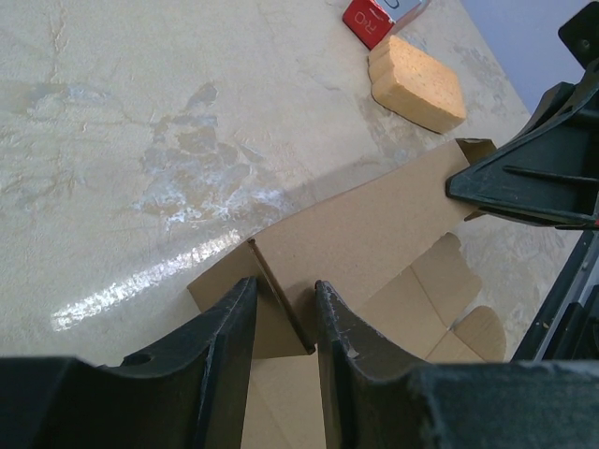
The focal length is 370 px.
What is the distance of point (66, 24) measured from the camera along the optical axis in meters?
0.227

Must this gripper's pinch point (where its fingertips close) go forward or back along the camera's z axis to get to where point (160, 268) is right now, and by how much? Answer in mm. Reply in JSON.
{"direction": "forward", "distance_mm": 60}

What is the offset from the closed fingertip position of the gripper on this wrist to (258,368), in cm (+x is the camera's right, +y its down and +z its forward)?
(-2.0, 6.0, 7.0)

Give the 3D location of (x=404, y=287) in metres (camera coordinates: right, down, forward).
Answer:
(0.083, 0.050, 0.304)

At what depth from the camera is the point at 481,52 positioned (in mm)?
569

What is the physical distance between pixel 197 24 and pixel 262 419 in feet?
0.939

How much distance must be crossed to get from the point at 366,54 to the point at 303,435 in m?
0.365

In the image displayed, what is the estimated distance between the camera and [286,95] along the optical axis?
309 millimetres

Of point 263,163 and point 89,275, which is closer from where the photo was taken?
point 89,275

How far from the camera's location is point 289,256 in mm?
149

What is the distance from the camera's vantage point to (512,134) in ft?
1.729

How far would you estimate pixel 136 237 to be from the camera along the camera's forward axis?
0.207 meters

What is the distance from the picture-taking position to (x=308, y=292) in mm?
148

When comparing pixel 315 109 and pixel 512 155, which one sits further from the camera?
pixel 315 109

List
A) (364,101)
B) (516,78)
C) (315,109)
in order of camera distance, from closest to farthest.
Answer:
1. (315,109)
2. (364,101)
3. (516,78)

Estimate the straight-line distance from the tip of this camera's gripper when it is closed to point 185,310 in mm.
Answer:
88

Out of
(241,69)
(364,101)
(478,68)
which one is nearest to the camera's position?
(241,69)

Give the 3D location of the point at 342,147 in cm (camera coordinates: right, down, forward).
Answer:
(3.2, -7.1, 32.3)

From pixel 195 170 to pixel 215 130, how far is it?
3.8cm

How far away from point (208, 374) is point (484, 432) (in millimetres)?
57

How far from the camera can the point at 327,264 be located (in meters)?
0.157

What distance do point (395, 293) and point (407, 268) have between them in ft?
0.093

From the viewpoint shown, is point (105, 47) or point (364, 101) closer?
point (105, 47)

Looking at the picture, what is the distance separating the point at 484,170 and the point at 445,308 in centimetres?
14.8

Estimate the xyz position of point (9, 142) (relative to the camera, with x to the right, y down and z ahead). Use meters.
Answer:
(-0.155, -0.044, 0.189)

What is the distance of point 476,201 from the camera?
21.9cm

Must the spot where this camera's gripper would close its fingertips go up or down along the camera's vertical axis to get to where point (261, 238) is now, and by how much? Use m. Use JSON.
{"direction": "up", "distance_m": 0.020}
